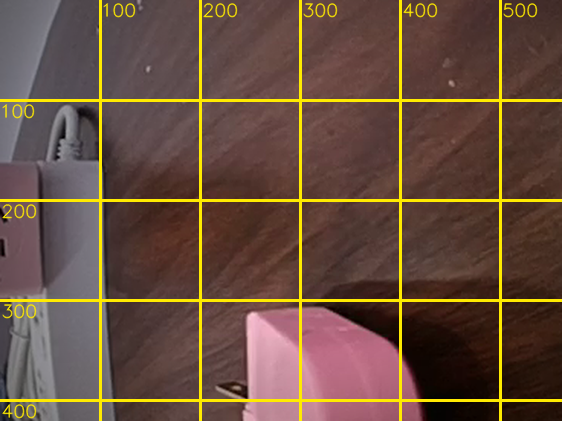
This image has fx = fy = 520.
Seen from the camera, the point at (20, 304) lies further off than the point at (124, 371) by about 11.0cm.
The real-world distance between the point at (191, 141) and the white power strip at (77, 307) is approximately 11.4cm.
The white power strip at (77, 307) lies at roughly 23.0cm from the camera.
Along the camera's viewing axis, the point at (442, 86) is 9.2cm out.
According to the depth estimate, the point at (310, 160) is 12.2cm from the camera.
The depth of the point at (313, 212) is 12.1cm.
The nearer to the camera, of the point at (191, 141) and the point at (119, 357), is the point at (191, 141).
